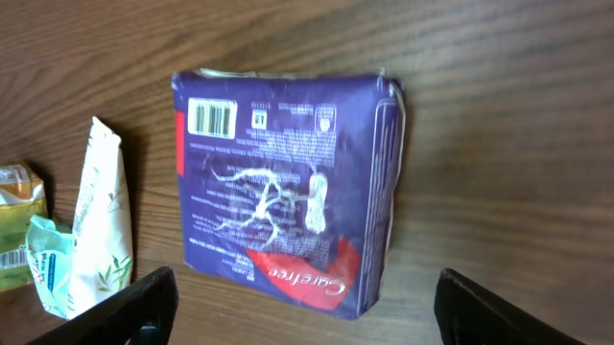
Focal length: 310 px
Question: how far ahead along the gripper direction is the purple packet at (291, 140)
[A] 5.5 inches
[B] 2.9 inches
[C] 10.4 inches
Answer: B

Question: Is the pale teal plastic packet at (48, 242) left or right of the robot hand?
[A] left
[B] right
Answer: A

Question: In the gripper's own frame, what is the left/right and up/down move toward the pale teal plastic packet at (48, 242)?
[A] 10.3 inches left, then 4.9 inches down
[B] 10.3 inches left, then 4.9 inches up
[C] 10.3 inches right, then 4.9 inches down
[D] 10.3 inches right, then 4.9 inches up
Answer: A

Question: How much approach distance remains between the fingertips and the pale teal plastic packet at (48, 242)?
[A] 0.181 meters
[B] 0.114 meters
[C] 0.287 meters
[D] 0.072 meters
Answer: A

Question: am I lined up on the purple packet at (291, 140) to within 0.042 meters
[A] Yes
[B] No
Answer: A

